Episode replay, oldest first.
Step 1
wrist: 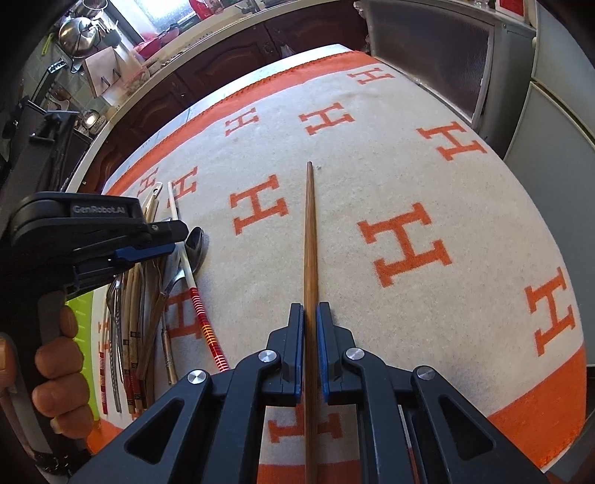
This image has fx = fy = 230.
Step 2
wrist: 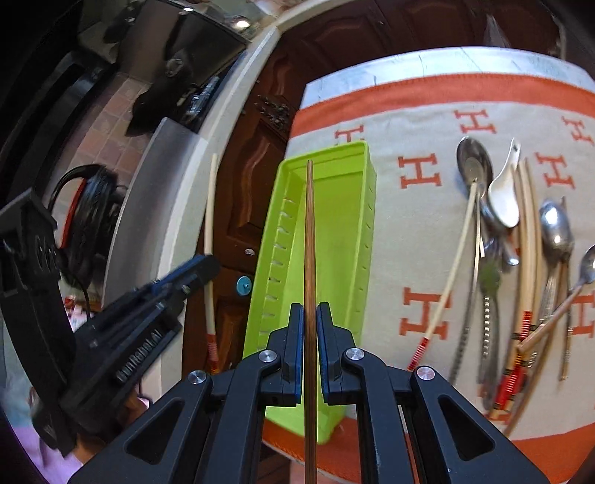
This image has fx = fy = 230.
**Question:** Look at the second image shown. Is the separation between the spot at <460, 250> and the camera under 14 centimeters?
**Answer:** no

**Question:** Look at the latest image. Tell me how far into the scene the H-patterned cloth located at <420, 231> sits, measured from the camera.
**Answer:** around 20.9 centimeters

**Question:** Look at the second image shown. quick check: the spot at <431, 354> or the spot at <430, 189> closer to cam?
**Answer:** the spot at <431, 354>

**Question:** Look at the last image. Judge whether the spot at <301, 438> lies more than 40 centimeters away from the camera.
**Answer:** no

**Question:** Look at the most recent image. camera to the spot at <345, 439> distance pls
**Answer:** around 18.8 centimeters

